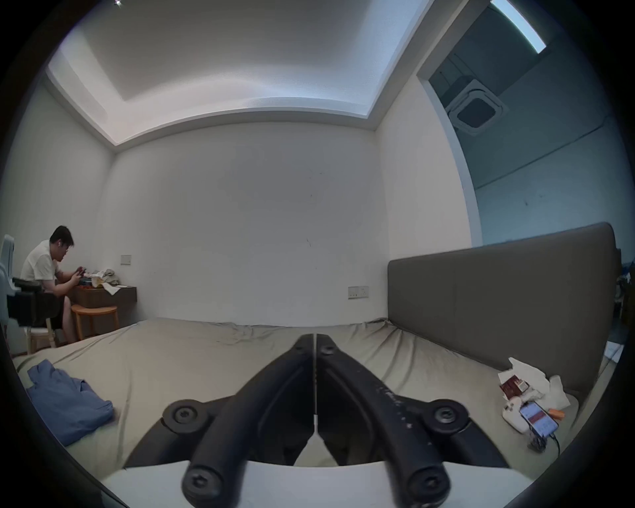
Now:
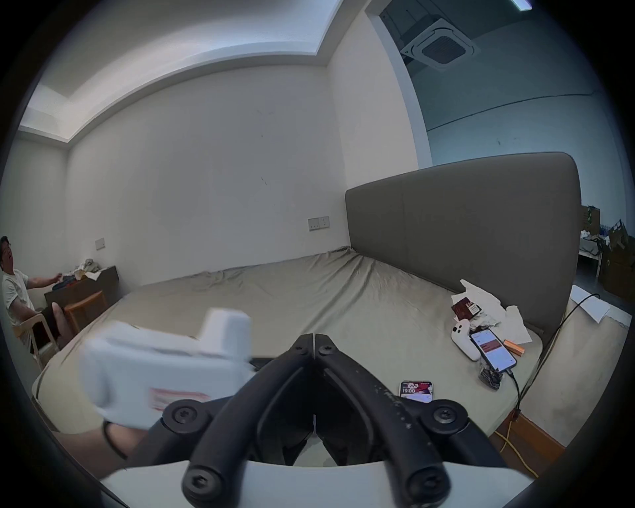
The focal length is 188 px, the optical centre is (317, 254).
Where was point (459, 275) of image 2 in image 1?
[506, 354]
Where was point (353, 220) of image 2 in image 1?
[394, 293]
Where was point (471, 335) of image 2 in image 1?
[520, 411]
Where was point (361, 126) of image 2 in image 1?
[410, 196]
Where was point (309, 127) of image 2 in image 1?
[357, 192]
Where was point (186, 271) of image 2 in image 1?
[210, 317]
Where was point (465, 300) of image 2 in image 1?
[514, 378]
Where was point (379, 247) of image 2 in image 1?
[421, 323]
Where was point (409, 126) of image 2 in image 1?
[463, 201]
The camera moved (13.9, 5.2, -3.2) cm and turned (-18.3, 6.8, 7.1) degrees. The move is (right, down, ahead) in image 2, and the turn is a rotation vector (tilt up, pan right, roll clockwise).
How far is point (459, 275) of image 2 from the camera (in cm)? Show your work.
Match in image 1: (506, 354)
Lens distortion: too large to triangulate
Depth by eye ≈ 57.3 cm
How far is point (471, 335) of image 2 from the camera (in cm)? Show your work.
Match in image 1: (520, 411)
Lens distortion: too large to triangulate
Depth by eye ≈ 35.4 cm
